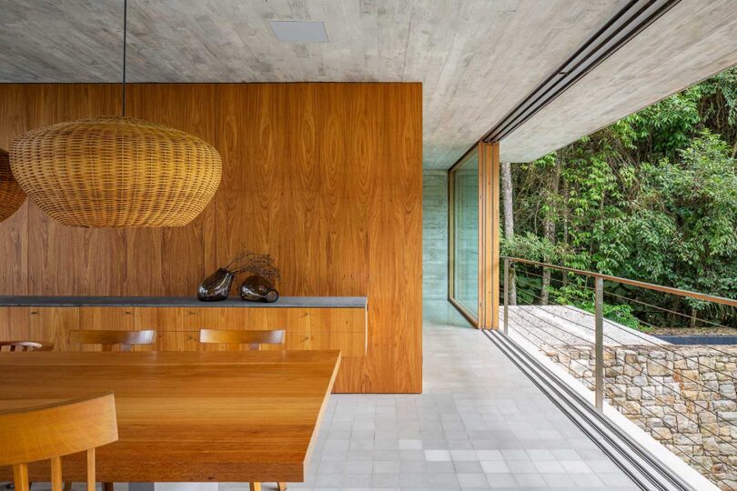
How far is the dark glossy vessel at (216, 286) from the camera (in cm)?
363.5
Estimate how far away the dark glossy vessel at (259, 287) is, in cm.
357.6
